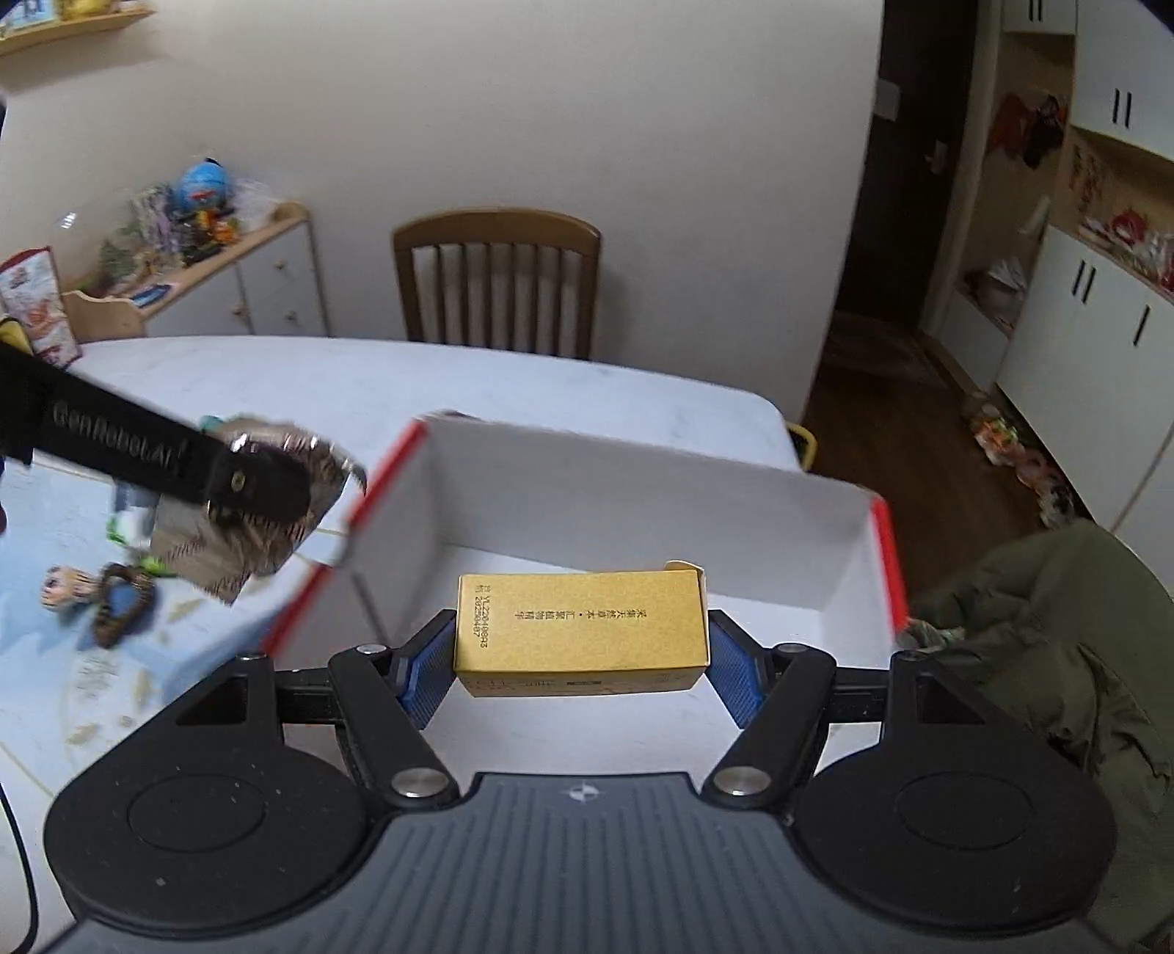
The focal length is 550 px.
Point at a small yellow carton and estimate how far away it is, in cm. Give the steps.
Position in the image: (580, 623)
Opposite edges: (577, 573), (583, 695)
Span in pixels = √((583 - 577)² + (695 - 573)²) = 122 px
True span ≈ 3.2 cm
Depth = focal length × true span / span in pixels = 550 × 3.2 / 122 = 14.4 cm
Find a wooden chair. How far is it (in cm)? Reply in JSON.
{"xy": [499, 279], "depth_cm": 113.0}
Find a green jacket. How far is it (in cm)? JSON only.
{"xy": [1041, 639], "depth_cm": 41.7}
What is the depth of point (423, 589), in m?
0.349
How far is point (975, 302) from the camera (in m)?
2.040
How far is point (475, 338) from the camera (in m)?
1.215
